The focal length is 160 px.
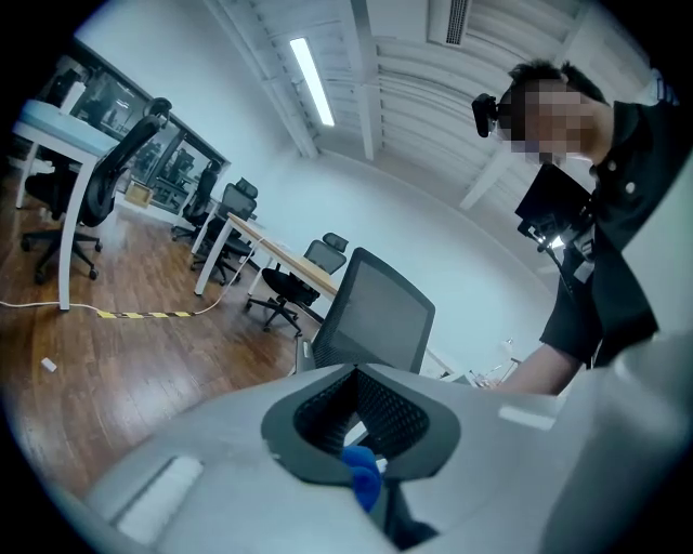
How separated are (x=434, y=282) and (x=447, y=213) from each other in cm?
108.4

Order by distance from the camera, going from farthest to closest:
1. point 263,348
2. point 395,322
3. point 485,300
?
point 485,300 → point 263,348 → point 395,322

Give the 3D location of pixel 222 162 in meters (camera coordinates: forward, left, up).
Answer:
(2.003, 2.165, 1.976)

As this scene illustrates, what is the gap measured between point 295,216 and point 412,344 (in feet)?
8.745

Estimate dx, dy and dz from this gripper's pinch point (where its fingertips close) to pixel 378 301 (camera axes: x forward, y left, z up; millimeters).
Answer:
(440, -89, -24)

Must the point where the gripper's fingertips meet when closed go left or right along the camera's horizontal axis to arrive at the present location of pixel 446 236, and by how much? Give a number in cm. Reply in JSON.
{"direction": "right", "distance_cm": 140.6}

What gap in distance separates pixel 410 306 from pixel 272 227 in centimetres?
278.1

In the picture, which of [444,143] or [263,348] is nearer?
[263,348]

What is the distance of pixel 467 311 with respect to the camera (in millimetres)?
2055

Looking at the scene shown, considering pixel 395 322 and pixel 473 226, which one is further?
pixel 473 226

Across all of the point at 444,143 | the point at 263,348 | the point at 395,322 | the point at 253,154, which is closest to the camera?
the point at 395,322

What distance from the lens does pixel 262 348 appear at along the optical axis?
115.2 centimetres

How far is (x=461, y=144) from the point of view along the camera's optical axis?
4.693 feet

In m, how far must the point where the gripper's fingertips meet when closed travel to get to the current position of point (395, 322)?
0.510

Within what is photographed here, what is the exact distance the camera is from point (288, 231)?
8.525 ft

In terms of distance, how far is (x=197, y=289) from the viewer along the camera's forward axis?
3.620 ft

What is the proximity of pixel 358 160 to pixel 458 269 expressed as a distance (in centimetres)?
236.9

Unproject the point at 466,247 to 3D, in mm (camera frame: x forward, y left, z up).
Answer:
(2096, -1707, 468)

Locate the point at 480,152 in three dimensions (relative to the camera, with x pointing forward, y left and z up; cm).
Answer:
(134.1, -155.1, 151.9)

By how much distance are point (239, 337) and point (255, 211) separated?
259.6 cm

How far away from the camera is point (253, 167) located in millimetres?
2505

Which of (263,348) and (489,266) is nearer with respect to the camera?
(263,348)

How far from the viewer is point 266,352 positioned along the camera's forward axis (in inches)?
45.27

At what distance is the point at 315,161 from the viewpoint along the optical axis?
2.660 meters

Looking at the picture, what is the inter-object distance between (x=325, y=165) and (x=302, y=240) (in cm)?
149.9

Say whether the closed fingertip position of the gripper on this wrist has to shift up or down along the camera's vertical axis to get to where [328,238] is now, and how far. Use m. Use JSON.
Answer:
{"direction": "up", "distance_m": 0.544}

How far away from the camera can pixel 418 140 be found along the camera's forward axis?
1782mm
